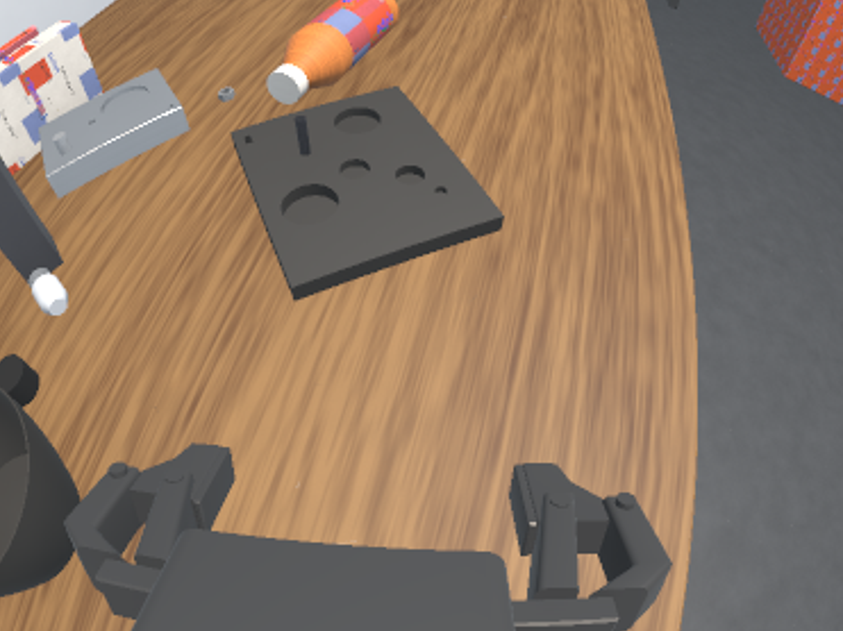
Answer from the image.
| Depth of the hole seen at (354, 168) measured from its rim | 0.6 cm |
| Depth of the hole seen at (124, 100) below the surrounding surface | 0.4 cm |
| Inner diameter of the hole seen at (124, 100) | 4.5 cm |
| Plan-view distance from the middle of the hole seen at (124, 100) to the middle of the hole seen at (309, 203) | 22.4 cm |
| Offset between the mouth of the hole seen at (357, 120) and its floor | 0.8 cm |
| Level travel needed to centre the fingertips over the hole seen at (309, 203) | 20.8 cm |
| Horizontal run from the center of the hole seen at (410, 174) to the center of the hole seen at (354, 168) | 3.7 cm |
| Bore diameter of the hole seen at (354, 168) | 2.0 cm |
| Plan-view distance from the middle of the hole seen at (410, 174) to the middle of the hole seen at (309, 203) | 6.8 cm |
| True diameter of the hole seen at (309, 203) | 3.7 cm |
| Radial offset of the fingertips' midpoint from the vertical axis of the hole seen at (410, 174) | 22.9 cm |
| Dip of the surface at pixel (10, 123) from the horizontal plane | 90° |
